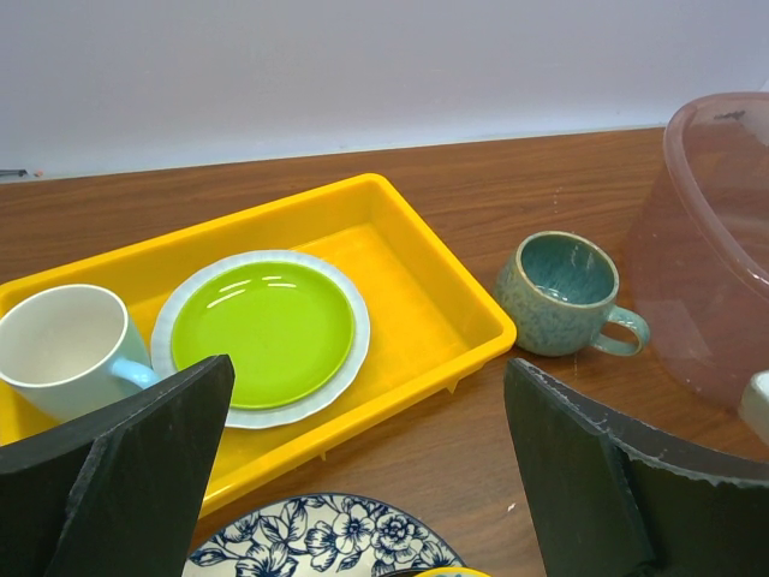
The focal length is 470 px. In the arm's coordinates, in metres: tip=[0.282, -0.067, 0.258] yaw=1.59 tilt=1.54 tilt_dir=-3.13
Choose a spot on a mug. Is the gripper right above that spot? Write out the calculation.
Mug: pixel (73, 354)
Where the gripper would land: (356, 529)
Error right in the image ≈ -0.214 m
Error up in the image ≈ 0.113 m
Image right, in the arm's axes = (cos(yaw), sin(yaw)) = (cos(1.59), sin(1.59)) = (-0.019, 1.000)
Image up, in the arm's axes = (-sin(yaw), cos(yaw)) = (-1.000, -0.019)
Move = error right × image right + error up × image up = -0.214 × (-0.019, 1.000) + 0.113 × (-1.000, -0.019) = (-0.109, -0.216) m
Goal = tip + move = (0.282, -0.067) + (-0.109, -0.216) = (0.173, -0.283) m
Length of the move = √((-0.109)² + (-0.216)²) = 0.242 m
Lined up (within 0.02 m)? 0.242 ≥ 0.02, so no
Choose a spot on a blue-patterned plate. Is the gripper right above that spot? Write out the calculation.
Blue-patterned plate: pixel (321, 534)
Where the gripper would land: (356, 529)
Error right in the image ≈ -0.021 m
Error up in the image ≈ -0.003 m
Image right, in the arm's axes = (cos(yaw), sin(yaw)) = (cos(1.59), sin(1.59)) = (-0.019, 1.000)
Image up, in the arm's axes = (-sin(yaw), cos(yaw)) = (-1.000, -0.019)
Move = error right × image right + error up × image up = -0.021 × (-0.019, 1.000) + (-0.003) × (-1.000, -0.019) = (0.003, -0.021) m
Goal = tip + move = (0.282, -0.067) + (0.003, -0.021) = (0.285, -0.088) m
Length of the move = √(0.003² + (-0.021)²) = 0.021 m
Lined up (within 0.02 m)? 0.021 ≥ 0.02, so no
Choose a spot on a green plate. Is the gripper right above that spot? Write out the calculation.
Green plate: pixel (279, 317)
Where the gripper would land: (356, 529)
Error right in the image ≈ -0.076 m
Error up in the image ≈ 0.182 m
Image right, in the arm's axes = (cos(yaw), sin(yaw)) = (cos(1.59), sin(1.59)) = (-0.019, 1.000)
Image up, in the arm's axes = (-sin(yaw), cos(yaw)) = (-1.000, -0.019)
Move = error right × image right + error up × image up = -0.076 × (-0.019, 1.000) + 0.182 × (-1.000, -0.019) = (-0.181, -0.079) m
Goal = tip + move = (0.282, -0.067) + (-0.181, -0.079) = (0.101, -0.146) m
Length of the move = √((-0.181)² + (-0.079)²) = 0.197 m
Lined up (within 0.02 m)? 0.197 ≥ 0.02, so no
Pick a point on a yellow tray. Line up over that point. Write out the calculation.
Yellow tray: pixel (439, 325)
Where the gripper would land: (356, 529)
Error right in the image ≈ 0.076 m
Error up in the image ≈ 0.199 m
Image right, in the arm's axes = (cos(yaw), sin(yaw)) = (cos(1.59), sin(1.59)) = (-0.019, 1.000)
Image up, in the arm's axes = (-sin(yaw), cos(yaw)) = (-1.000, -0.019)
Move = error right × image right + error up × image up = 0.076 × (-0.019, 1.000) + 0.199 × (-1.000, -0.019) = (-0.200, 0.072) m
Goal = tip + move = (0.282, -0.067) + (-0.200, 0.072) = (0.082, 0.005) m
Length of the move = √((-0.200)² + 0.072²) = 0.213 m
Lined up already (within 0.02 m)? 0.213 ≥ 0.02, so no
